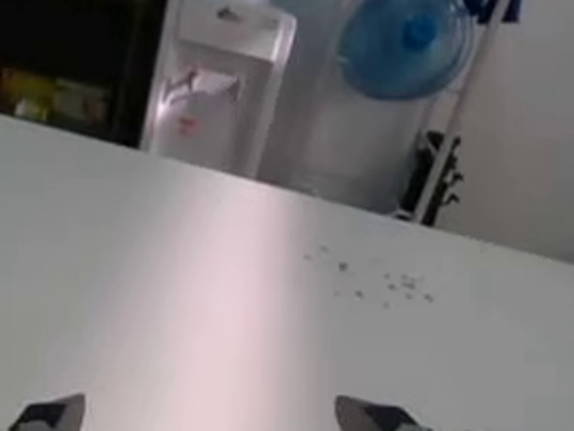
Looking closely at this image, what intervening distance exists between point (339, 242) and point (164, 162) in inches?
7.71

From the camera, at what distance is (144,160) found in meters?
0.653

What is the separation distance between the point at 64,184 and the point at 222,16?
40.73 inches

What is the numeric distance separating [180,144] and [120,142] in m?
0.265

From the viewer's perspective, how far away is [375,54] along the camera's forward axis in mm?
1518

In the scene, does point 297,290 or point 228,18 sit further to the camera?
point 228,18

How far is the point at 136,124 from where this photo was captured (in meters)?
1.818

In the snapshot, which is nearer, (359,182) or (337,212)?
(337,212)

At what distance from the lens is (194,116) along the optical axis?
1.596 m

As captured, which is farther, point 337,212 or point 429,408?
point 337,212

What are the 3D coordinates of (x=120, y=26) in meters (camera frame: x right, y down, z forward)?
(-0.462, -0.521, 1.810)

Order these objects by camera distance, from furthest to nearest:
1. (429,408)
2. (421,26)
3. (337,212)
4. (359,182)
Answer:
(359,182)
(421,26)
(337,212)
(429,408)

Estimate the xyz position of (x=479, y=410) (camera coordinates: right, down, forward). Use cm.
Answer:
(11.6, 11.9, 41.9)

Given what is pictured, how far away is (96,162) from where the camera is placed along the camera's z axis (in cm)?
61.1

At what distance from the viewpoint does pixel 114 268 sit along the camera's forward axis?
17.36 inches

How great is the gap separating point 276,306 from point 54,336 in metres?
0.163

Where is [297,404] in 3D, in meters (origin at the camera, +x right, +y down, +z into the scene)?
(0.005, 0.105, 0.367)

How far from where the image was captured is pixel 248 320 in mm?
432

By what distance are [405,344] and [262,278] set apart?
0.111 meters

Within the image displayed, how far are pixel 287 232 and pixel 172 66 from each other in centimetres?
104.7

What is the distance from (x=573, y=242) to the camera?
2.096 m

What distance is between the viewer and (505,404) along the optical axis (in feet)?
1.427

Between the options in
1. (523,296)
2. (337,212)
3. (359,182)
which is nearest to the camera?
(523,296)
